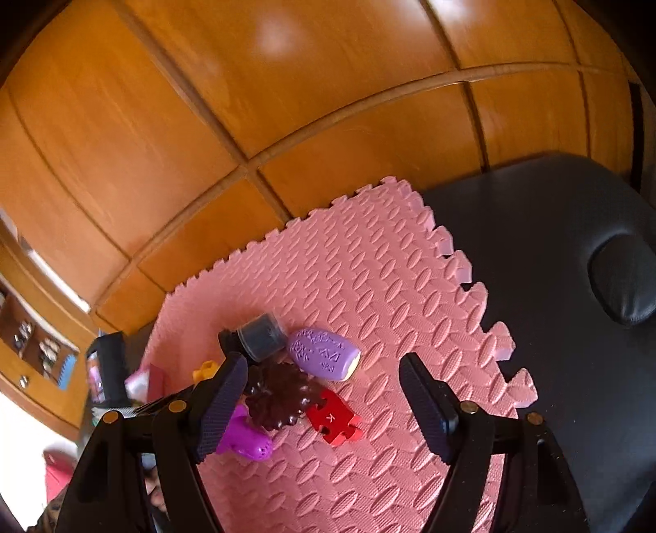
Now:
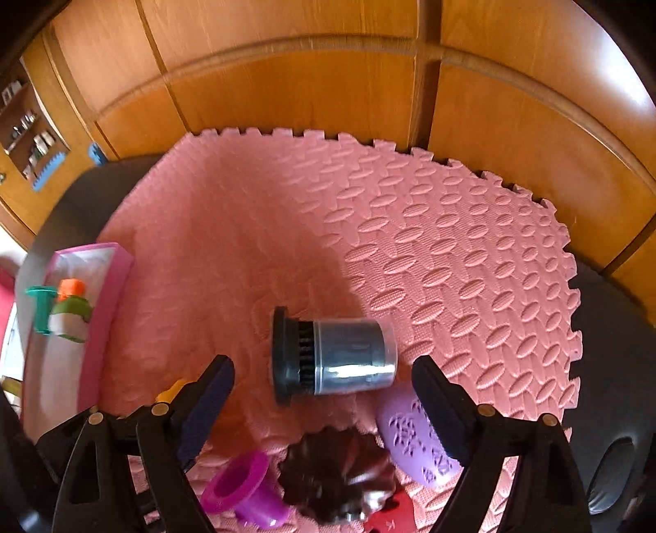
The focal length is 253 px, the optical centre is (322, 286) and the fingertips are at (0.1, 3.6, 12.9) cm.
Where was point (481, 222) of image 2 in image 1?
[332, 232]
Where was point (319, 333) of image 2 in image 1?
[240, 332]
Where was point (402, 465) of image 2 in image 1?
[309, 370]
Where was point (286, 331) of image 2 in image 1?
[224, 341]
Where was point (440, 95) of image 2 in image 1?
[273, 184]
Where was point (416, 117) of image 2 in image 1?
[275, 204]
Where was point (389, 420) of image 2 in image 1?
[290, 350]
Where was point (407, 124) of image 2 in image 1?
[272, 213]
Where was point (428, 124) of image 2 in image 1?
[282, 204]
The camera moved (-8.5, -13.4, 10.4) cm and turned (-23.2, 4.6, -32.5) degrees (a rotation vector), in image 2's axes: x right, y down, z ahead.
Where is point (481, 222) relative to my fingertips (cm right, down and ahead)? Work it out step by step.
Match in image 1: (332, 232)
Lens distortion: too large to triangulate
Estimated depth ≈ 20.4 cm
Right of the camera ≈ 15.4 cm
Down from the camera ≈ -6.3 cm
Offset = (right, down, depth) − fingertips = (15.4, -6.3, 20.4) − (0.1, 3.6, 12.9) = (15.3, -9.9, 7.5) cm
Is that point where the fingertips would close? no
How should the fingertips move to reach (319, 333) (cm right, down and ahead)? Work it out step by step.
Match in image 1: (240, 332)
Lens distortion: small
Without the rotation = (240, 332) rotated by (23.2, -4.6, 32.5) degrees = (230, 171)
Disparity in y = 171 − 333 = -162 px
Pixels from centre = 171 − 286 = -115 px
Depth = (focal length × move down − pixels from centre × move ahead) ÷ disparity = (253 × (-13.4) − (-115) × 10.4) ÷ (-162) = (-3390.2 − (-1196)) ÷ (-162) = -2194.2 ÷ (-162) = 13.5 cm
Right of the camera = (x − centre x) × depth ÷ focal length = (319 − 322) × 13.5 ÷ 253 = -0.2 cm
Down from the camera = (y − centre y) × depth ÷ focal length = (333 − 286) × 13.5 ÷ 253 = 2.5 cm
Offset = (right, down, depth) − fingertips = (-0.2, 2.5, 13.5) − (0.1, 3.6, 12.9) = (-0.3, -1.1, 0.6) cm
Is that point where the fingertips would close? maybe
